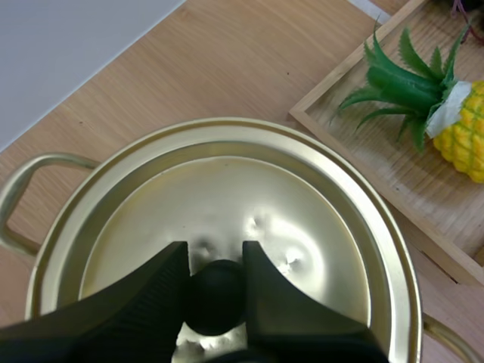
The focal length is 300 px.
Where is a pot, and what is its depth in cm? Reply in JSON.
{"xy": [210, 183], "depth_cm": 14.5}
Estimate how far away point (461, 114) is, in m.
0.17
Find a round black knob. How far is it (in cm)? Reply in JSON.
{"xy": [214, 293], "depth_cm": 11.2}
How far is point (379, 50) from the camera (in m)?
0.18
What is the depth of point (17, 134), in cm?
23.6
